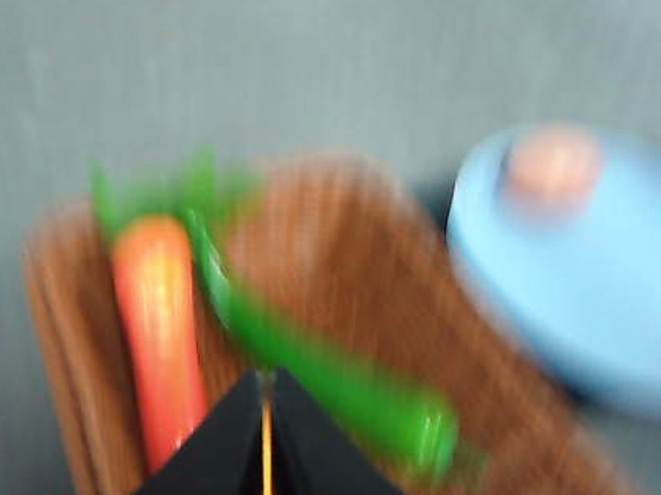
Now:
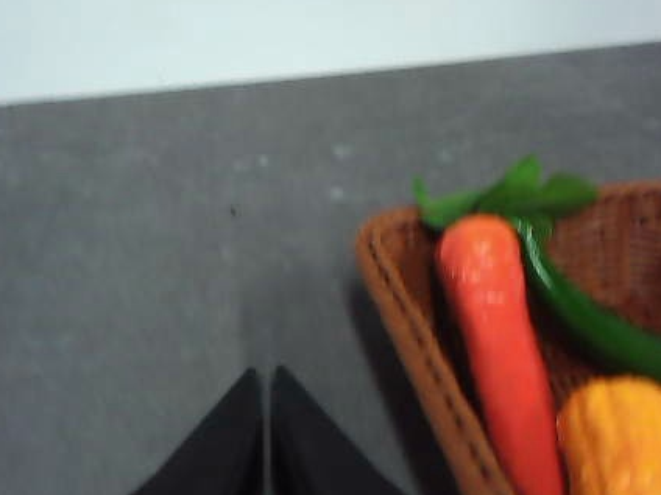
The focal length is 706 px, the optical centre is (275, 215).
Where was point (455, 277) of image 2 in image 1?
[126, 289]
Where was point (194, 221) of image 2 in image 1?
out of view
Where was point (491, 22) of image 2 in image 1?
out of view
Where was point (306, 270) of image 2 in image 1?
out of view
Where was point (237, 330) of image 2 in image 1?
out of view
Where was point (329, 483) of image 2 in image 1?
on the gripper
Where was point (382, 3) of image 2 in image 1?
out of view
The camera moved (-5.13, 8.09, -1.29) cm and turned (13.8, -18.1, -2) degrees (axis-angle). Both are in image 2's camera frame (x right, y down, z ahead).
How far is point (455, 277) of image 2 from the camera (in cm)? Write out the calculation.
Match in image 1: (126, 289)
Lens distortion: small
With the camera's turn undone = (126, 289) rotated by (-13.8, 18.1, 2) degrees = (345, 466)
Disparity in y = 466 - 277 = 189 px
Pixels from centre = 466 - 215 = 251 px
Depth = (focal length × move down - pixels from centre × move ahead) / disparity = (706 × 8.09 - 251 × (-1.29)) / 189 = (5711.54 - (-323.79)) / 189 = 6035.33 / 189 = 31.9 cm
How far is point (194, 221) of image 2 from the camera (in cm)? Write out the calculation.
Match in image 1: out of view, so can't triangulate
Depth ≈ 49.6 cm
